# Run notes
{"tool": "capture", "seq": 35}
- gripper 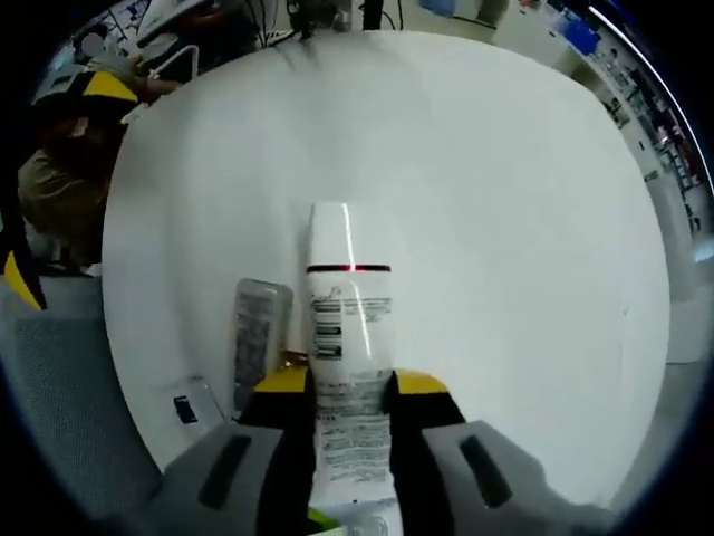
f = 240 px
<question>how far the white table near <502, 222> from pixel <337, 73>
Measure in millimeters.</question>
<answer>Around 209 mm.</answer>
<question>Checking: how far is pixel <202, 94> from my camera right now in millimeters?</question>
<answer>It's 172 mm away.</answer>
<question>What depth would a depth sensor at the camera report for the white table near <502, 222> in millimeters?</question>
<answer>Maybe 154 mm.</answer>
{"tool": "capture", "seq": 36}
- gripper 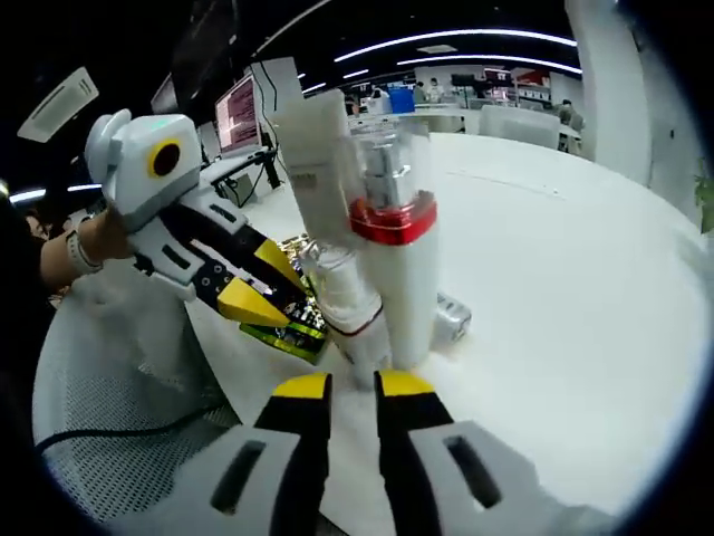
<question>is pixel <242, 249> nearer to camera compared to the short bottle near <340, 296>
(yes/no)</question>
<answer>No.</answer>
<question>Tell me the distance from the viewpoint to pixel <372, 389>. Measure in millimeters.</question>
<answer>Maybe 164 mm.</answer>
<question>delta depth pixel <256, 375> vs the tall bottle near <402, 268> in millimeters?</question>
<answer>Pixel <256, 375> is farther by 81 mm.</answer>
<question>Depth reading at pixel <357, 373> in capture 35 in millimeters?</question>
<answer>I'd estimate 97 mm.</answer>
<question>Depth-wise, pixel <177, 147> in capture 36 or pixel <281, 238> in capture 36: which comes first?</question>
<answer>Pixel <177, 147> in capture 36 is closer to the camera.</answer>
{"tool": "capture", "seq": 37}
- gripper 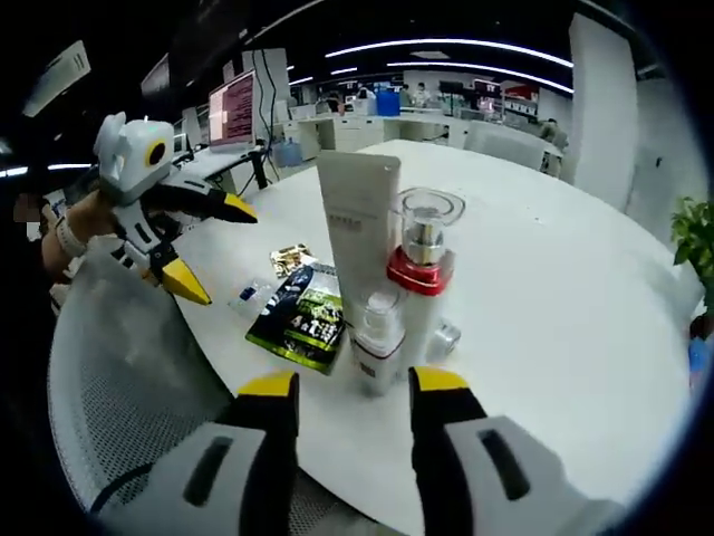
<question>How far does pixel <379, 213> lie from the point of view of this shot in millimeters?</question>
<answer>Estimated at 134 mm.</answer>
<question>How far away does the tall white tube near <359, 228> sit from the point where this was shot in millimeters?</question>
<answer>Estimated at 147 mm.</answer>
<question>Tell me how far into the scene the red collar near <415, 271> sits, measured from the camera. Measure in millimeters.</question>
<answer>It's about 130 mm away.</answer>
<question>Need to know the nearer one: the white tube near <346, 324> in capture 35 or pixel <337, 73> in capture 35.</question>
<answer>The white tube near <346, 324> in capture 35 is in front.</answer>
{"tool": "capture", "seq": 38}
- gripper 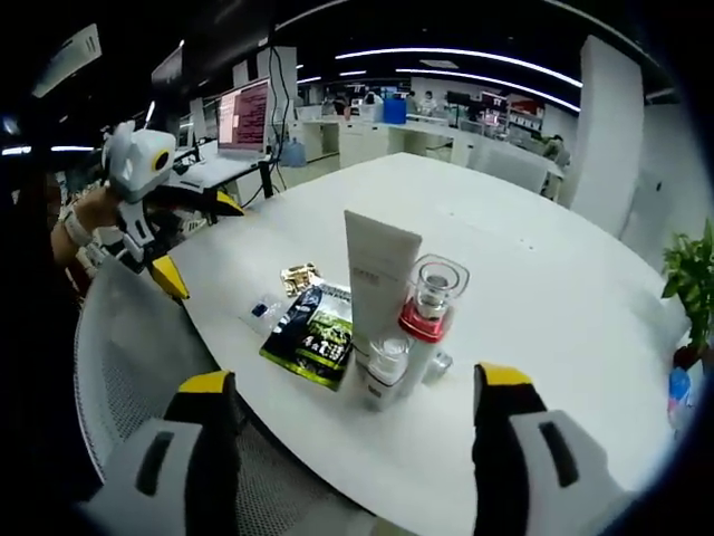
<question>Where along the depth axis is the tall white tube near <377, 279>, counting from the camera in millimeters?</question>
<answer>The tall white tube near <377, 279> sits about 175 mm away.</answer>
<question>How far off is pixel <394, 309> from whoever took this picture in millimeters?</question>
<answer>Looks like 179 mm.</answer>
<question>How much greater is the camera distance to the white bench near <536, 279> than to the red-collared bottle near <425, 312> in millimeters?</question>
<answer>Around 213 mm deeper.</answer>
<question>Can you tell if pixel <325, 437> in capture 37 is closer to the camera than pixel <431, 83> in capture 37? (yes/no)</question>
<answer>Yes.</answer>
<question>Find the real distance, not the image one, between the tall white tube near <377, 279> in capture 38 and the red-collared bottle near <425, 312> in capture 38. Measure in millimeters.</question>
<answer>I get 43 mm.</answer>
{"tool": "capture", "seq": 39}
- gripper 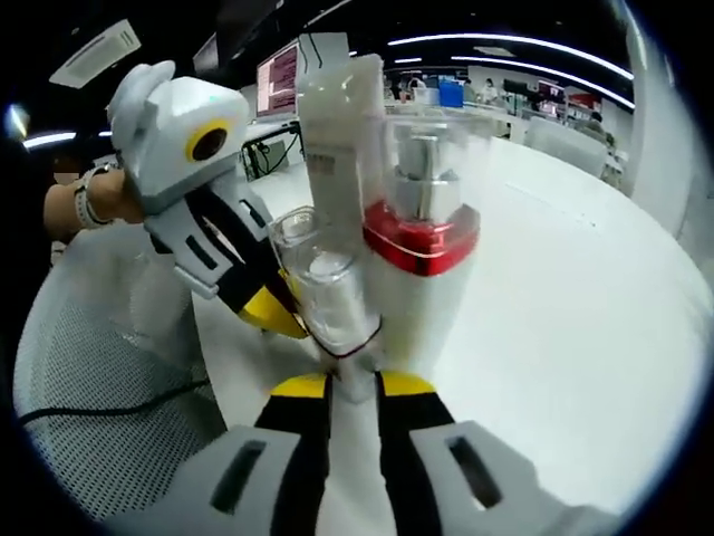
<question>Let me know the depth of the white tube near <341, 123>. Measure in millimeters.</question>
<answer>I'd estimate 80 mm.</answer>
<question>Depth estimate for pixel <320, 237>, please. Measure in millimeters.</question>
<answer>Close to 89 mm.</answer>
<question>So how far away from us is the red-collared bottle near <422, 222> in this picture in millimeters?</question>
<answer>Its depth is about 71 mm.</answer>
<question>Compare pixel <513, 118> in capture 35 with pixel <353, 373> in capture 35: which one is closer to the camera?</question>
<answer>Pixel <353, 373> in capture 35 is closest.</answer>
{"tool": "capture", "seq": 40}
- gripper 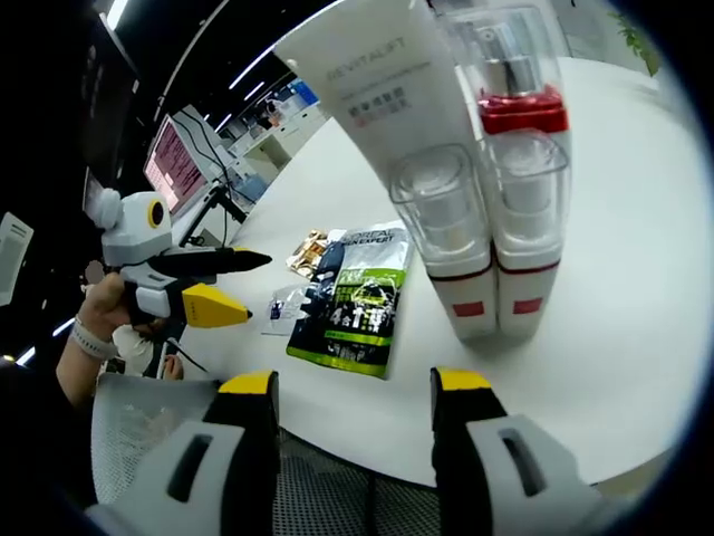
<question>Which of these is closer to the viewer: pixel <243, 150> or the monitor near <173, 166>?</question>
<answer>The monitor near <173, 166>, it seems.</answer>
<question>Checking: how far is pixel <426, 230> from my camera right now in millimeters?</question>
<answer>Roughly 74 mm from the viewpoint.</answer>
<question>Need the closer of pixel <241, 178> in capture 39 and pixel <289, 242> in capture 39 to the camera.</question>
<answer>Pixel <289, 242> in capture 39 is in front.</answer>
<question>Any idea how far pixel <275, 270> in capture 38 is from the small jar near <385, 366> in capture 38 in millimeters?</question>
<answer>I'd say 300 mm.</answer>
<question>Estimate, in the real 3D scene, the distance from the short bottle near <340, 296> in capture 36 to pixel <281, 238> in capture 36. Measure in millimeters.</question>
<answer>About 312 mm apart.</answer>
